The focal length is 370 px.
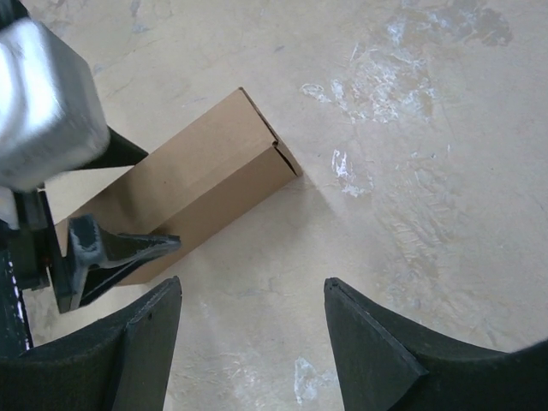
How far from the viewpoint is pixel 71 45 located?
47.4 centimetres

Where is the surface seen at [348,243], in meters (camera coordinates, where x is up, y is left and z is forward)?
(-0.030, -0.059, 0.298)

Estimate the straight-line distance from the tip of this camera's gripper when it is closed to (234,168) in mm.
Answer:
109

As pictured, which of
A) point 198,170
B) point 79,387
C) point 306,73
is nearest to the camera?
point 79,387

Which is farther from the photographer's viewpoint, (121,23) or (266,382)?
(121,23)

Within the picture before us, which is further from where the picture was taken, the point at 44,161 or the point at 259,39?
the point at 259,39

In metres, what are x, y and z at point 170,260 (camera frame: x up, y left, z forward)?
(-0.050, 0.093, 0.330)

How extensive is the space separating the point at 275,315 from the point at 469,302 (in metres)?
0.142

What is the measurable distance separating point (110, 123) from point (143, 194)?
8.06 inches

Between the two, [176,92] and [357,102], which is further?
[176,92]

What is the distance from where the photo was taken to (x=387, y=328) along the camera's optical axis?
9.0cm

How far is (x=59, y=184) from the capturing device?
41.3cm

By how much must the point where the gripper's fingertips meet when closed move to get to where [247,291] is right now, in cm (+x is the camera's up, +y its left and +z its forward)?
(-4.4, 1.4, 16.5)

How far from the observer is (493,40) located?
1.004 feet

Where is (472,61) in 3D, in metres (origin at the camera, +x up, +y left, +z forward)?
(0.117, -0.160, 0.307)

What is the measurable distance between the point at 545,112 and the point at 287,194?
202 mm

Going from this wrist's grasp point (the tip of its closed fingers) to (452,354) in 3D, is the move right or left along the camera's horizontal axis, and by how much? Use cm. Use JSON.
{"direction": "right", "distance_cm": 4.1}

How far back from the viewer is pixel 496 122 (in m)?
0.289

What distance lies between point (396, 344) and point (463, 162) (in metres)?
0.248

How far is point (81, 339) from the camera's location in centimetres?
8.1

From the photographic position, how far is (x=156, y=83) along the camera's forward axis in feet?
1.338

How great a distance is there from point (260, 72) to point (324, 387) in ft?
0.939

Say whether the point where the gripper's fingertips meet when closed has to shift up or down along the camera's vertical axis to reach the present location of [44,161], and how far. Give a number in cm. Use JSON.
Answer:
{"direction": "up", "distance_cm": 4.5}

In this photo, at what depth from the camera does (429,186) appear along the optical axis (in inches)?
11.46

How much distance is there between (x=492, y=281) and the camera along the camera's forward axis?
26.1 centimetres

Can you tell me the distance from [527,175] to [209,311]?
0.267 metres

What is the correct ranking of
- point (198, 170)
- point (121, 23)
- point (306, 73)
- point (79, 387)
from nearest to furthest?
point (79, 387) → point (198, 170) → point (306, 73) → point (121, 23)
